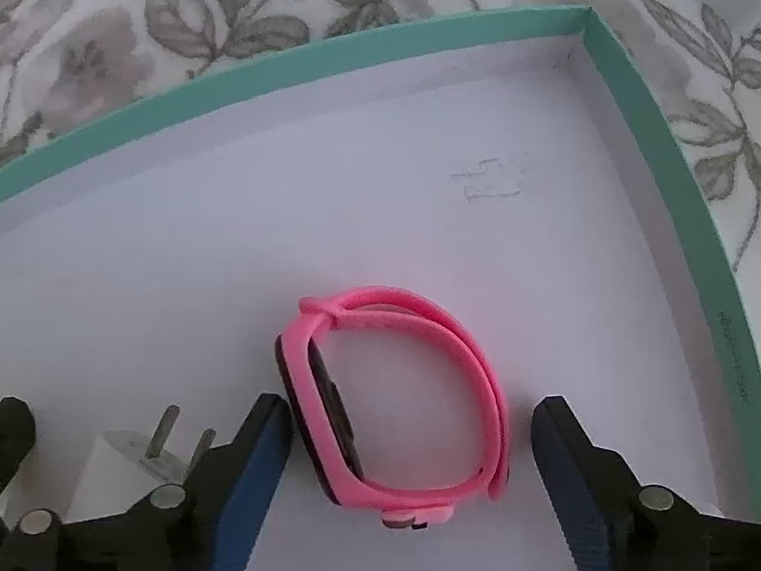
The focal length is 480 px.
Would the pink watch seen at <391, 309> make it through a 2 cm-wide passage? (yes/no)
no

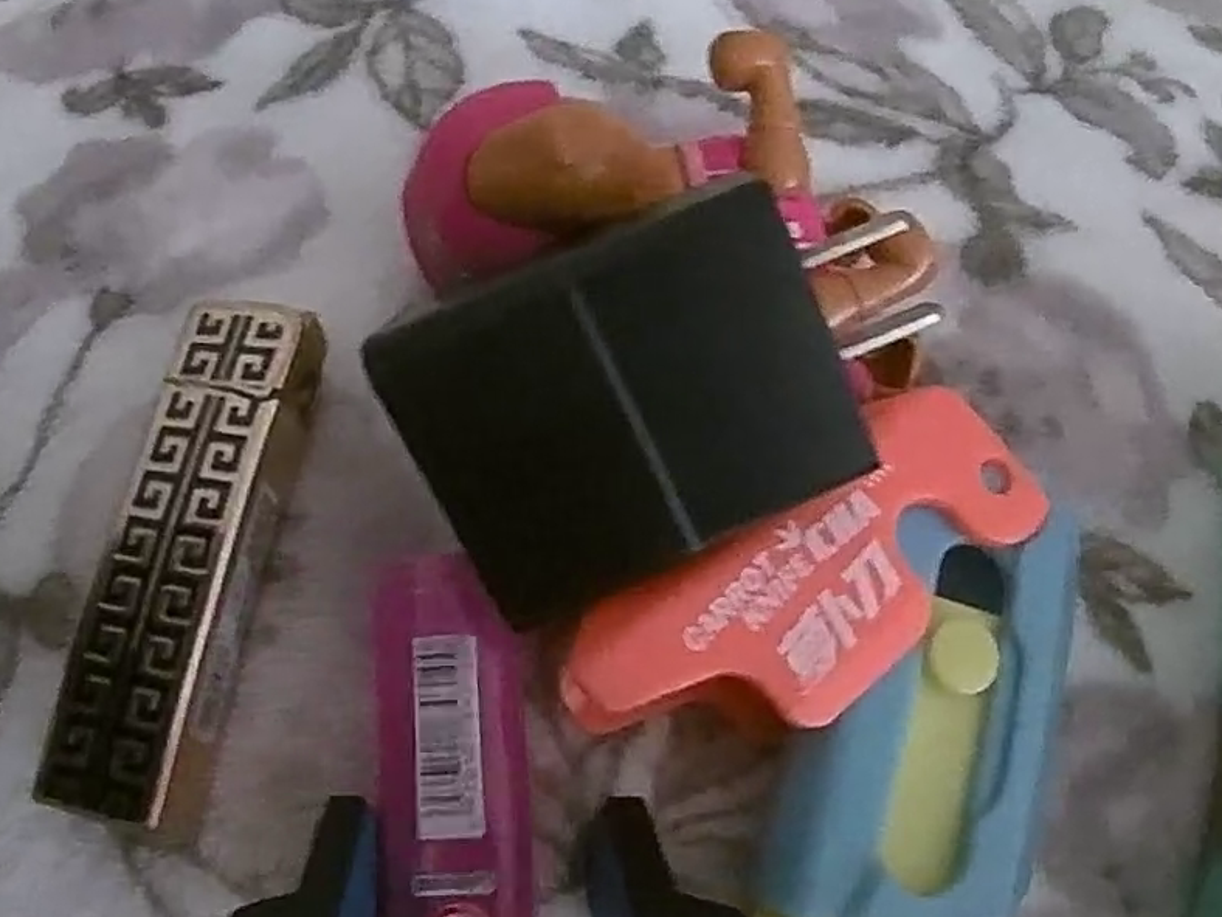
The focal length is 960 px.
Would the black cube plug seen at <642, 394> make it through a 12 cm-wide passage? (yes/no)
yes

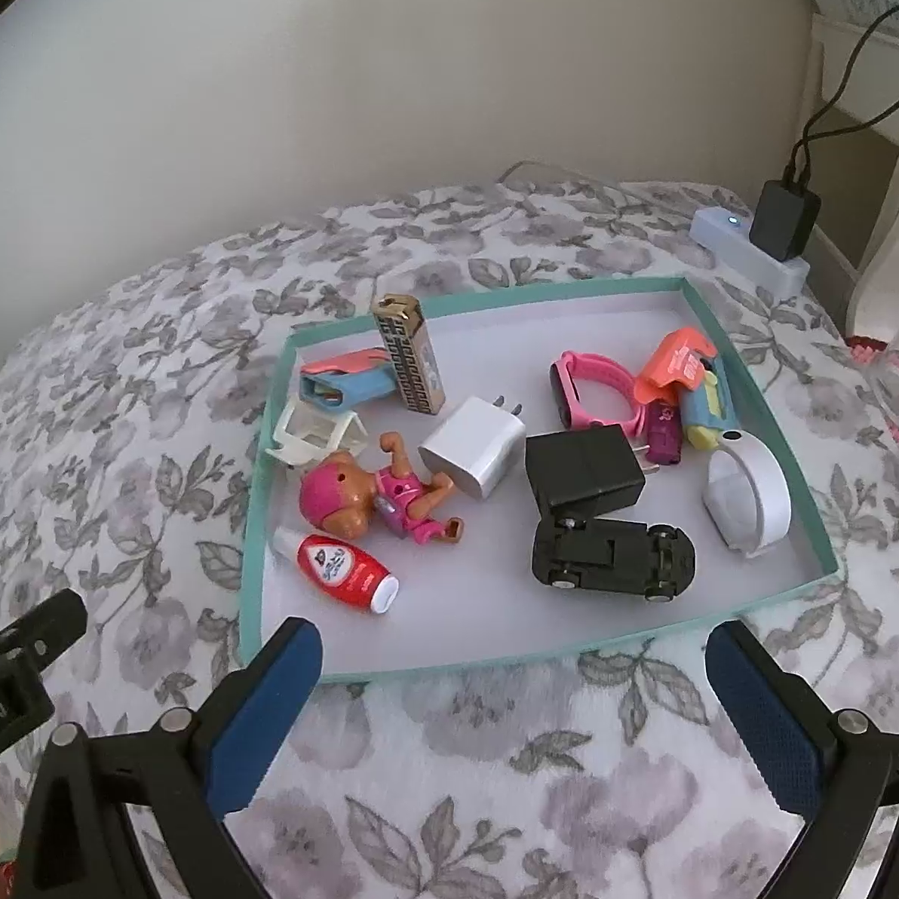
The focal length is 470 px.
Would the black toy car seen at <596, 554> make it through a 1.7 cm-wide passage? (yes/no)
no

